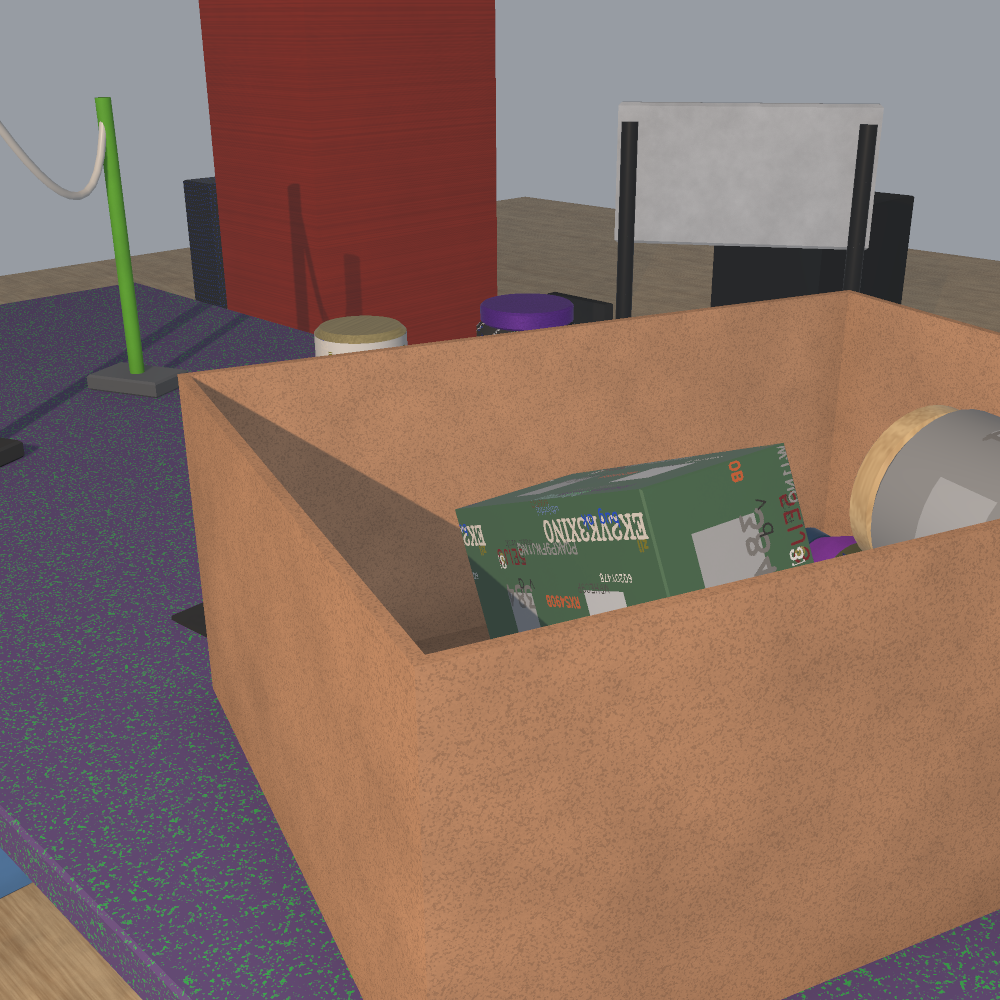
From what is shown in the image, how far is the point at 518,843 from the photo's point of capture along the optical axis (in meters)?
0.342

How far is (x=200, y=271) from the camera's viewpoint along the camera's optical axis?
3.454 metres

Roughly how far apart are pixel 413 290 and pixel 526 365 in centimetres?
135.3

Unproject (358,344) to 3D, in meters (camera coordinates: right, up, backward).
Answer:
(-0.098, 0.108, -0.823)

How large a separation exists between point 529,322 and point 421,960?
67.6cm

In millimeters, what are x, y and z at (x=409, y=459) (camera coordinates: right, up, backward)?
(-47, 21, -620)

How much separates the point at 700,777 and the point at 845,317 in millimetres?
425

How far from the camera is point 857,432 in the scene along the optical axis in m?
0.723

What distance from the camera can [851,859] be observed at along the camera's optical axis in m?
0.413

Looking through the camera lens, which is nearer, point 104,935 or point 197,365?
point 104,935

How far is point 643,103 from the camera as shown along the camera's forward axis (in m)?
1.953

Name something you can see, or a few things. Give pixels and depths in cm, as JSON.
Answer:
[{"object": "jar", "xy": [927, 476], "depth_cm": 50.1}]

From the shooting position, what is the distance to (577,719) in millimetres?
336

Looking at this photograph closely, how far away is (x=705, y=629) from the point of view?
34.6 cm

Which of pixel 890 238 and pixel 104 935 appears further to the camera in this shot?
pixel 890 238

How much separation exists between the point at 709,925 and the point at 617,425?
33.2 cm

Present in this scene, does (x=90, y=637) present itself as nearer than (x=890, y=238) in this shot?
Yes

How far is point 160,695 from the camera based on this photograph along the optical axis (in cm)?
62.0
